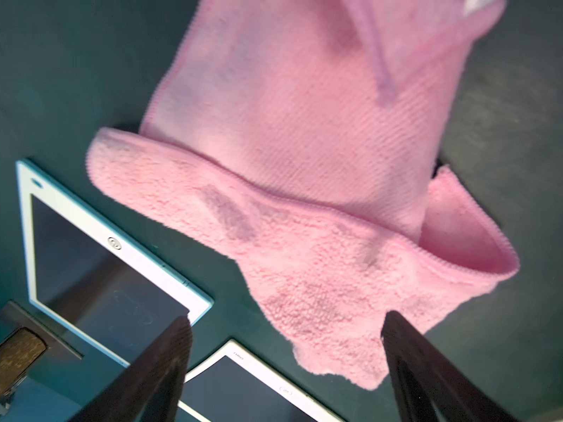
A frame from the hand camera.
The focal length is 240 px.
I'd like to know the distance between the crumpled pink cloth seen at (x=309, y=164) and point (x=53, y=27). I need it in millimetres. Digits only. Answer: 151
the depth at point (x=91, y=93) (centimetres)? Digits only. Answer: 13.4
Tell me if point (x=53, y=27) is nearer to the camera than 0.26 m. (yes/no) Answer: yes
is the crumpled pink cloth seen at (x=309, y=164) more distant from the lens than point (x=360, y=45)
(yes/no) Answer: yes
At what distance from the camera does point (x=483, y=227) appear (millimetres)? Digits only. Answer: 105
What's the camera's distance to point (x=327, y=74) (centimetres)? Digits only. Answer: 9.0
